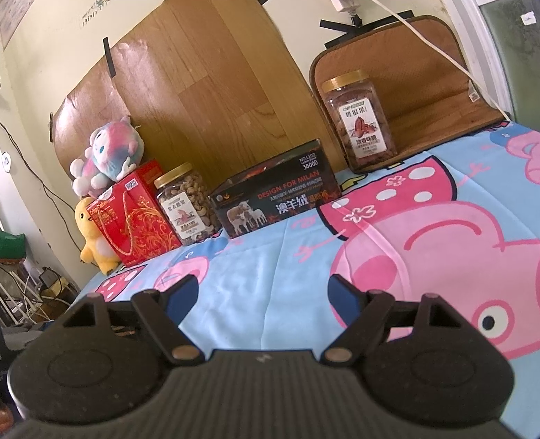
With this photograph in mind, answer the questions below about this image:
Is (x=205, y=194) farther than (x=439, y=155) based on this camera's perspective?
Yes

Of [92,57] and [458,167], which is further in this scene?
[92,57]

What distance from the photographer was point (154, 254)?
0.557m

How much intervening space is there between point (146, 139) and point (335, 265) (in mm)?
554

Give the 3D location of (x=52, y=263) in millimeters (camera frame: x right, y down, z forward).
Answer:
(-761, 159, 655)

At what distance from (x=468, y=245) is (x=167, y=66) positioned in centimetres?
62.4

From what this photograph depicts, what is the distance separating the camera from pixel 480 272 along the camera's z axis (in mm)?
142

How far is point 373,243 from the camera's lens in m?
0.239

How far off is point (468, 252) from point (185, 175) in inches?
18.68

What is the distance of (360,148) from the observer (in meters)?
0.414

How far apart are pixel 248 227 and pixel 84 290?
1.809ft

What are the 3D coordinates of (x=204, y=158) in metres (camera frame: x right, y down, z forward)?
(-0.153, -0.143, 0.582)

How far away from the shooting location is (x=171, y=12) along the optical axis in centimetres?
41.2

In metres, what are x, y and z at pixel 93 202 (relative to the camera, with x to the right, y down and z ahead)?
(-0.418, -0.039, 0.511)

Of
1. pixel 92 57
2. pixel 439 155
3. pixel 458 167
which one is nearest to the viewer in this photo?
pixel 458 167

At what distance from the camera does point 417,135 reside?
422mm

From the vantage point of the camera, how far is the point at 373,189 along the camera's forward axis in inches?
13.46

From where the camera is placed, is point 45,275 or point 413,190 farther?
point 45,275

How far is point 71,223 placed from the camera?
0.728m

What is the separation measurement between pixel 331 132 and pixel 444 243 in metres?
0.389

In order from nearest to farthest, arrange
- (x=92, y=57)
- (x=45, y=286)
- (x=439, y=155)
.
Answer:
(x=439, y=155)
(x=92, y=57)
(x=45, y=286)

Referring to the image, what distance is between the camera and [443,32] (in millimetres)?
349

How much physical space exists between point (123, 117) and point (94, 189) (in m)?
0.194
